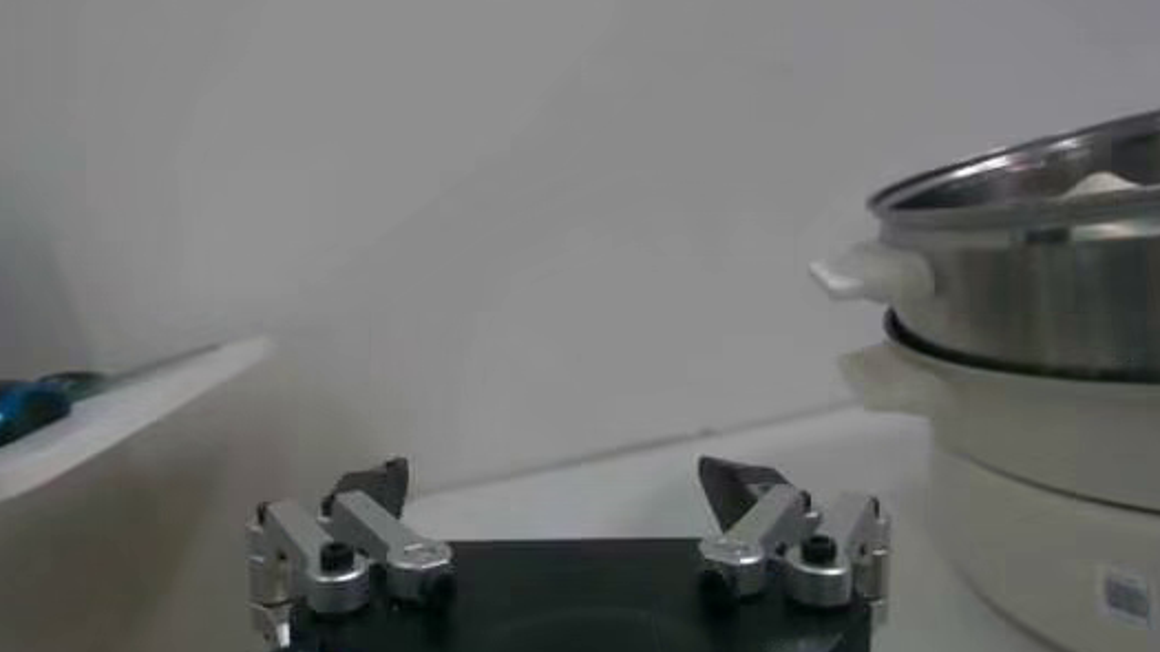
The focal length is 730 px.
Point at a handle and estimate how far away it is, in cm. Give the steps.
Position in the image: (880, 272)
Opposite edges: (809, 266), (932, 277)
Span in the image = √((932 - 809)² + (277 - 266)²) = 123 px
Real span ≈ 6.5 cm
Depth = focal length · real span / span in the image = 730 · 6.5 / 123 = 38.6 cm
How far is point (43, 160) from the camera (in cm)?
78.1
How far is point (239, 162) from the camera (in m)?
0.75
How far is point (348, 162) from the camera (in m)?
0.73
